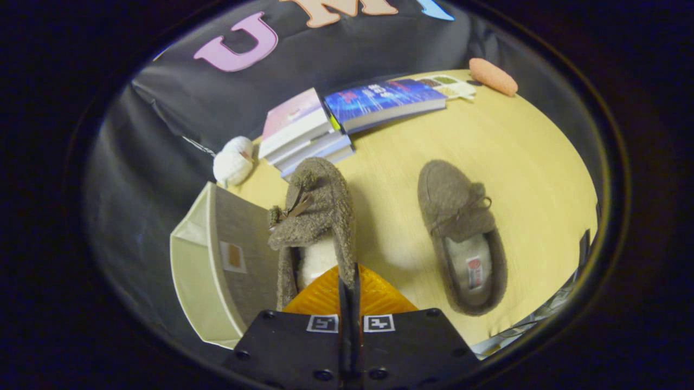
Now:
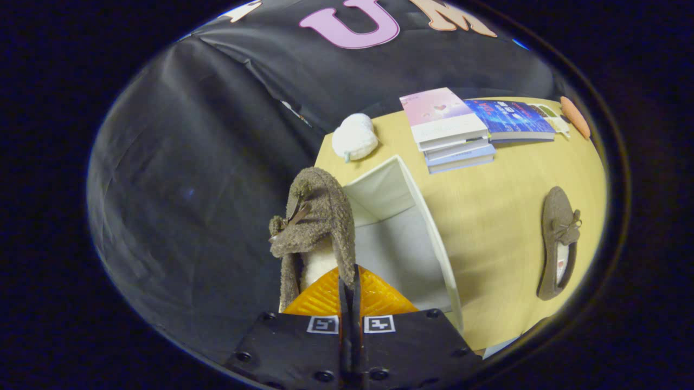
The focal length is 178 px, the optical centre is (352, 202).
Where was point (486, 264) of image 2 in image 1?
hidden
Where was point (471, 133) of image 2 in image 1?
[313, 131]
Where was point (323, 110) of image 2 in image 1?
[217, 138]
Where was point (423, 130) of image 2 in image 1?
[269, 142]
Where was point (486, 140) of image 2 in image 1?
[336, 132]
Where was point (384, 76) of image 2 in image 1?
[264, 92]
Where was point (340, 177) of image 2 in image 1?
hidden
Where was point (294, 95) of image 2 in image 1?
[192, 128]
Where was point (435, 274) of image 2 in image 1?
hidden
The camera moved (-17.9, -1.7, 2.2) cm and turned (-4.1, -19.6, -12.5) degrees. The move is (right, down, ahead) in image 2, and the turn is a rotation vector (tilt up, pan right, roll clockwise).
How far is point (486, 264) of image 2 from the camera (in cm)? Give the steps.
Same point in image 1: hidden, so can't triangulate
Depth ≈ 23.5 cm
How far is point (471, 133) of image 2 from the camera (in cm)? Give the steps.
Same point in image 1: (313, 131)
Lens distortion: too large to triangulate
Depth ≈ 28.1 cm
